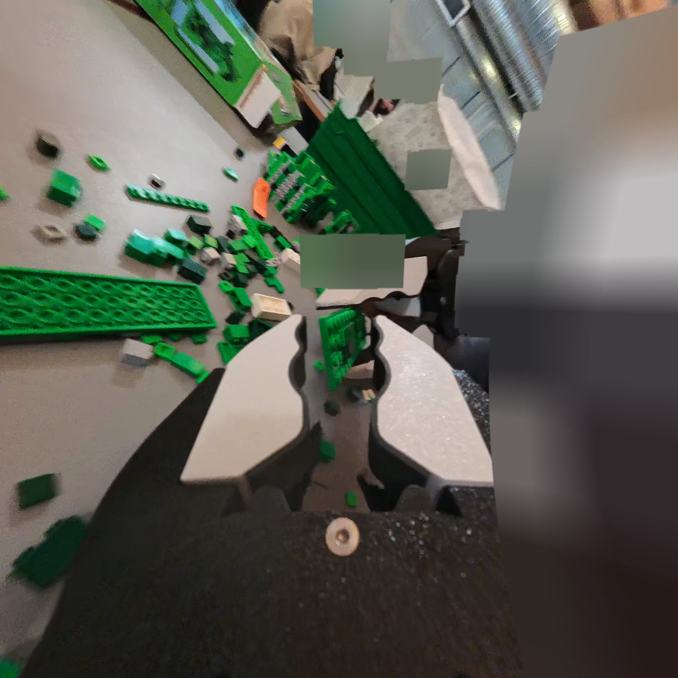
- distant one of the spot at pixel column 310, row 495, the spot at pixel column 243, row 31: The spot at pixel column 243, row 31
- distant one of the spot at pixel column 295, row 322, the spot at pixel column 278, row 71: The spot at pixel column 278, row 71
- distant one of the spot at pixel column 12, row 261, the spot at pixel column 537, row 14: The spot at pixel column 537, row 14
